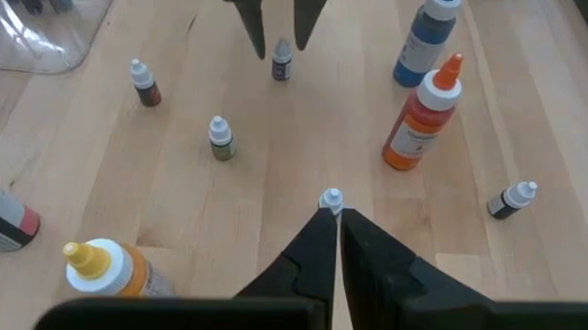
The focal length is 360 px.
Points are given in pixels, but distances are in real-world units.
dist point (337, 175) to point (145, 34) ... 10.2 inches
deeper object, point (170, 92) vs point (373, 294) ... point (170, 92)
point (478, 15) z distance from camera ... 17.6 inches
